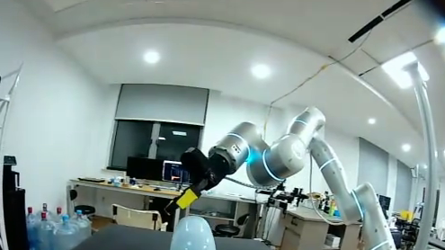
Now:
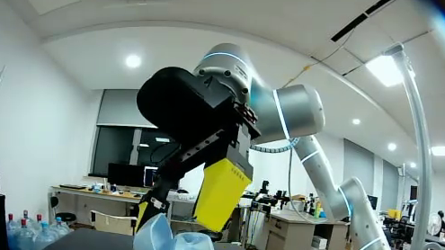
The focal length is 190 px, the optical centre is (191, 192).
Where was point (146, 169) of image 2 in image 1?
[165, 163]
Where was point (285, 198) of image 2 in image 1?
[301, 195]
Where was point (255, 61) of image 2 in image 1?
[275, 60]
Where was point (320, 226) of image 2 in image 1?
[333, 226]
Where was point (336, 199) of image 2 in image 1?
[349, 202]
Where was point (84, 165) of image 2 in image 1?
[102, 158]
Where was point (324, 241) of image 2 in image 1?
[337, 239]
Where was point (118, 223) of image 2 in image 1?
[140, 217]
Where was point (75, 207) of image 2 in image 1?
[93, 199]
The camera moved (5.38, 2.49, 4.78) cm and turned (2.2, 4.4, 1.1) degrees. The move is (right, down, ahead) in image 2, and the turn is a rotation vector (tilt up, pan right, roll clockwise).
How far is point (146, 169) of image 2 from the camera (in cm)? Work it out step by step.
Same point in image 1: (165, 163)
Lens distortion: small
Corrected for the turn = (165, 163) rotated by (-2.2, -4.4, -1.1) degrees = (150, 171)
Disparity in x = 150 − 146 = 4 px, too small to triangulate
Depth by eye ≈ 276.6 cm
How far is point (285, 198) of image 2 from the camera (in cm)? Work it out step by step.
Same point in image 1: (301, 195)
Lens distortion: too large to triangulate
Depth by eye ≈ 197.9 cm
